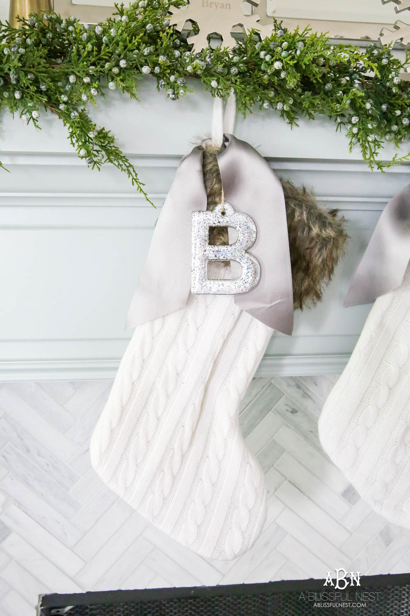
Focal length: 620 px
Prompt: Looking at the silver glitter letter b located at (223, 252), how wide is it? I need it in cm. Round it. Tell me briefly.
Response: Roughly 7 centimetres.

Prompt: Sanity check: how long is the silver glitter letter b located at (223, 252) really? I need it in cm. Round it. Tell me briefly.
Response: It's 11 centimetres long.

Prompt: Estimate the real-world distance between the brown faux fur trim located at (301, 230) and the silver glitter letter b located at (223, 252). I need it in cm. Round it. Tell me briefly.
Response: It comes to 10 centimetres.

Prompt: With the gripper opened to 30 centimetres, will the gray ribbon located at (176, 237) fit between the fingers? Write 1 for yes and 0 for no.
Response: 1

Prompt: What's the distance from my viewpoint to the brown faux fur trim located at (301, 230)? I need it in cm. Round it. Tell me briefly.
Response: Looks like 74 centimetres.

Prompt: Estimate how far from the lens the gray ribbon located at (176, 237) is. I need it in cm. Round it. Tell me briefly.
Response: The gray ribbon located at (176, 237) sits about 73 centimetres away.

